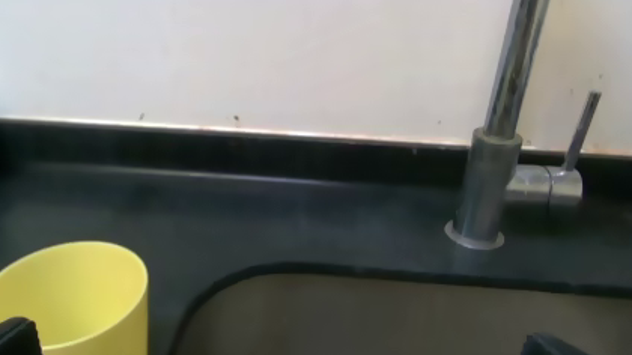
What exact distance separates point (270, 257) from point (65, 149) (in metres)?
0.267

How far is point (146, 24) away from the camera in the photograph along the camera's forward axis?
454mm

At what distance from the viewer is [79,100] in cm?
48.7

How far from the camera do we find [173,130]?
48.8 cm

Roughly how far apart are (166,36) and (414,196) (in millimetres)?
281

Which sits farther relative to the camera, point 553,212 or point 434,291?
point 553,212

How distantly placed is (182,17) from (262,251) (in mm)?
232

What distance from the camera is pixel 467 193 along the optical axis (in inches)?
15.93

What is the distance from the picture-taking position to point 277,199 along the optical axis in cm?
46.4

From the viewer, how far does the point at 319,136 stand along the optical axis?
0.491 meters

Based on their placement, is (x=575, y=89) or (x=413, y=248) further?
(x=575, y=89)

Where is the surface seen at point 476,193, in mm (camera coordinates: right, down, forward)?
(126, 13, 398)

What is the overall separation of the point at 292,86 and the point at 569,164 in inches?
9.75

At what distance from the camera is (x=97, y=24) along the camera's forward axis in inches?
17.90

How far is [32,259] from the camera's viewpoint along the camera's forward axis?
23.4 centimetres

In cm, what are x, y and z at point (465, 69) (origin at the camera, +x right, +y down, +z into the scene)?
(13.7, -9.9, 46.6)

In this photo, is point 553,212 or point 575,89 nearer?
point 553,212

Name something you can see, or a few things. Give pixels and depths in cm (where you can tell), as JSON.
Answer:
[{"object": "tap", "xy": [512, 106], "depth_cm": 37.1}, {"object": "yellow cup", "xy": [68, 330]}]
